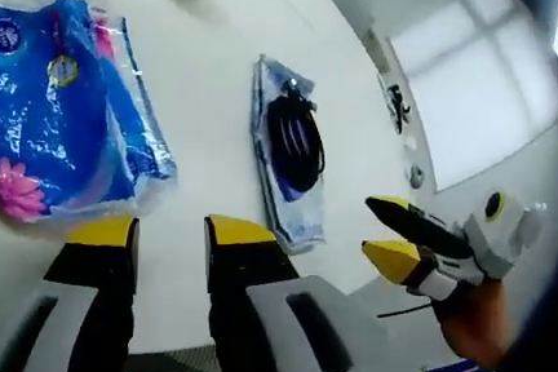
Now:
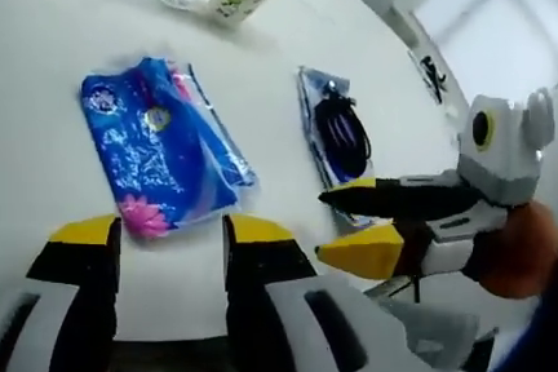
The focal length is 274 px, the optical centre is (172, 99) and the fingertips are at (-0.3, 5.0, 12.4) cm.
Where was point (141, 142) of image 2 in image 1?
[35, 97]
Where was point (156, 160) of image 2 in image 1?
[48, 123]
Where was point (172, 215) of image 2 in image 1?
[53, 195]
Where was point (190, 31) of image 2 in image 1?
out of view
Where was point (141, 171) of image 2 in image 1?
[26, 132]
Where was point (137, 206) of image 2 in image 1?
[12, 175]
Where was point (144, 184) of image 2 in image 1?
[26, 149]
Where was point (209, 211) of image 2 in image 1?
[98, 201]
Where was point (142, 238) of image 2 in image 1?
[8, 218]
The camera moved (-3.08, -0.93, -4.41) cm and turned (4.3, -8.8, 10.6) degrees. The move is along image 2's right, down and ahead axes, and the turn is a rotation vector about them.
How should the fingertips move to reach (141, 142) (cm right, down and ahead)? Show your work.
Match in image 1: (35, 97)
Lens distortion: too large to triangulate
Estimated depth: about 19.5 cm
Right of the camera = (x - centre x) * depth / focal length = (141 - 172) * 19.5 / 274 = -2.2 cm
Down from the camera = (y - centre y) * depth / focal length = (142 - 99) * 19.5 / 274 = 3.1 cm
From the fingertips = (right, down, depth) - fingertips = (-2.2, 3.1, 19.5) - (-0.3, 5.0, 12.4) = (-1.9, -1.9, 7.1) cm
Is that point where the fingertips would close? no
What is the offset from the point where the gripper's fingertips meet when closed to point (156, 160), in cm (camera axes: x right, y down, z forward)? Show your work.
Match in image 1: (48, 123)
Lens distortion: too large to triangulate
Estimated depth: about 19.1 cm
Right of the camera = (x - centre x) * depth / focal length = (156 - 172) * 19.1 / 274 = -1.1 cm
Down from the camera = (y - centre y) * depth / focal length = (160 - 99) * 19.1 / 274 = 4.3 cm
From the fingertips = (right, down, depth) - fingertips = (-1.1, 4.3, 19.1) - (-0.3, 5.0, 12.4) = (-0.8, -0.7, 6.7) cm
Is that point where the fingertips would close? no
